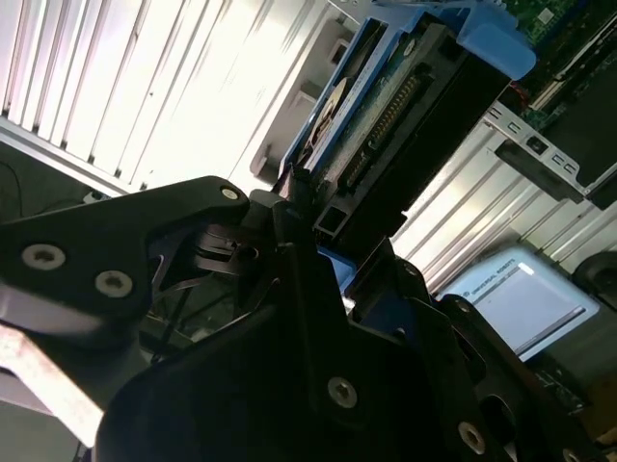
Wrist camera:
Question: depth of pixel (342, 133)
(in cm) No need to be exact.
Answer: 15

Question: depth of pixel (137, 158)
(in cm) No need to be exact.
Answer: 54

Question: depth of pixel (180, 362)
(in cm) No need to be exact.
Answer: 6

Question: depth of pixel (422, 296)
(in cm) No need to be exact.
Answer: 11

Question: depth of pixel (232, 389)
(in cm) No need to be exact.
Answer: 6

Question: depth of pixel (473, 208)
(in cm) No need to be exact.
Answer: 56

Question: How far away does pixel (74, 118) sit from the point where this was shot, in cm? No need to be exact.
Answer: 52

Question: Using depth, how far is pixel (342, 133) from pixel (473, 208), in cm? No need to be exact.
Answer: 47

